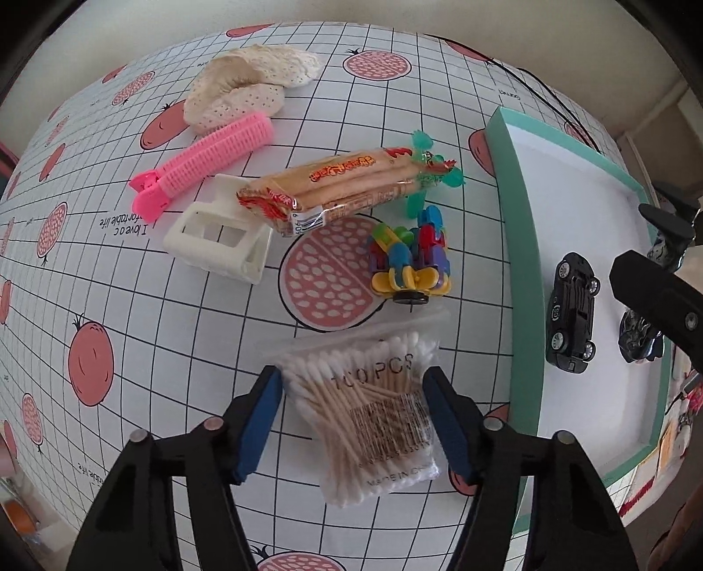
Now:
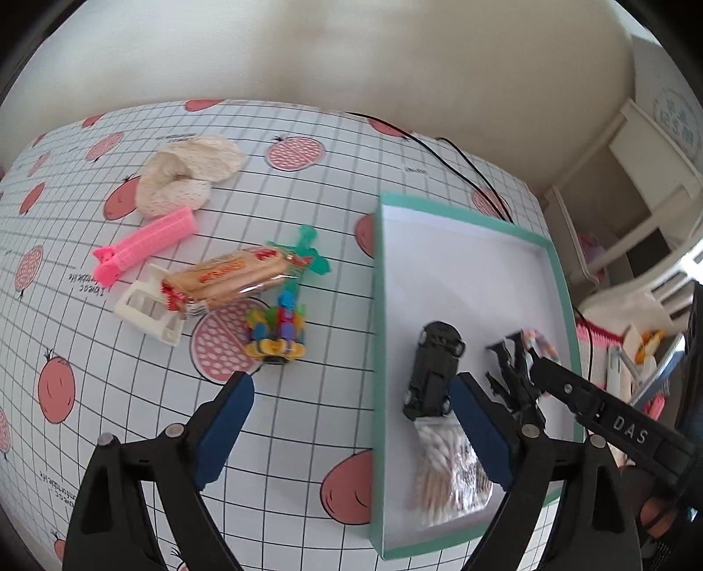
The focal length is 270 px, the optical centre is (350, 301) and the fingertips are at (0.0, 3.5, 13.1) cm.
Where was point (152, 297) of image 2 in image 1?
[220, 221]
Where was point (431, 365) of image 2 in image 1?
[574, 303]
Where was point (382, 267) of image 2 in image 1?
[515, 185]
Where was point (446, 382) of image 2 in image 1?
[588, 324]
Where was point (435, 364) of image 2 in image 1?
[577, 302]
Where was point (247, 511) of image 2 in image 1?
[358, 496]
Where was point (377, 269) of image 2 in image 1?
[501, 188]
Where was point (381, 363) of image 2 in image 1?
[527, 298]
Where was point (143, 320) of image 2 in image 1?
[212, 249]
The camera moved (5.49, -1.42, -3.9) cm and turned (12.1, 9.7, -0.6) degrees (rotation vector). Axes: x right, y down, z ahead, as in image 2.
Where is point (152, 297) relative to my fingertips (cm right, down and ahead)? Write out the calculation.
Same point in image 1: (220, 221)
Lens distortion: too large to triangulate
Depth ≈ 15.7 cm
Right of the camera ≈ -14.3 cm
Down from the camera ≈ -0.3 cm
Offset = (right, down, depth) - fingertips = (-14.3, -0.3, 15.7) - (0.0, 3.5, 13.1) = (-14.3, -3.8, 2.6) cm
Would the fingertips close on that exact spot? no
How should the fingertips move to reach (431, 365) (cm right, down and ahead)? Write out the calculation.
Same point in image 1: (574, 303)
Lens distortion: too large to triangulate
Depth ≈ 17.2 cm
Right of the camera ≈ 5.4 cm
Down from the camera ≈ 4.3 cm
Offset = (right, down, depth) - fingertips = (5.4, 4.3, 17.2) - (0.0, 3.5, 13.1) = (5.4, 0.8, 4.1) cm
Would the fingertips close on that exact spot? no
